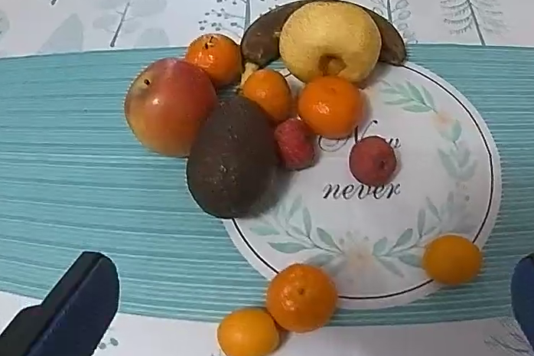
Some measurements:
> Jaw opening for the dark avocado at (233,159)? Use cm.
5.4 cm.
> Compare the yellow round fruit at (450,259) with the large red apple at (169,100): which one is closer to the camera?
The yellow round fruit.
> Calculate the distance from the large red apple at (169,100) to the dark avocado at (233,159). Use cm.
6.4 cm.
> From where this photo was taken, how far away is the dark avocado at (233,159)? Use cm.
27.7 cm.
